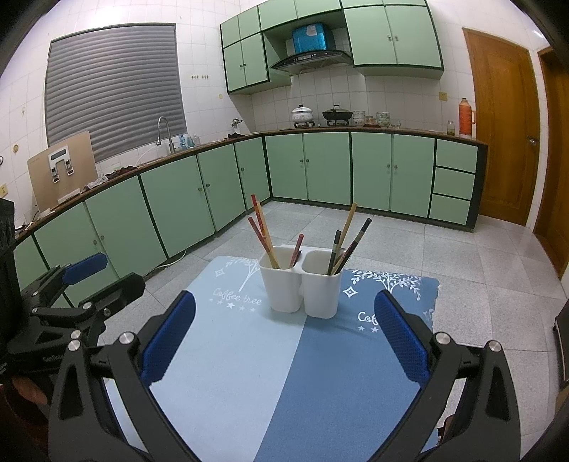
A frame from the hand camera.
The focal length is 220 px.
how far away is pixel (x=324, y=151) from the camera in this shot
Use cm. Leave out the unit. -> 188.5
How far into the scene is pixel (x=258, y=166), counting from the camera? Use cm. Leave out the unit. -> 220.0
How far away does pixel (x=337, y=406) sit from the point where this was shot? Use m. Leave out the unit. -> 0.247
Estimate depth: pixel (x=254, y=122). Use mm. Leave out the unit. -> 2711
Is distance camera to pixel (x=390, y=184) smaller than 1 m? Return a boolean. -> False
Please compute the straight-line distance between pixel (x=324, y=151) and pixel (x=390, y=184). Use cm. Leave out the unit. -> 66.7
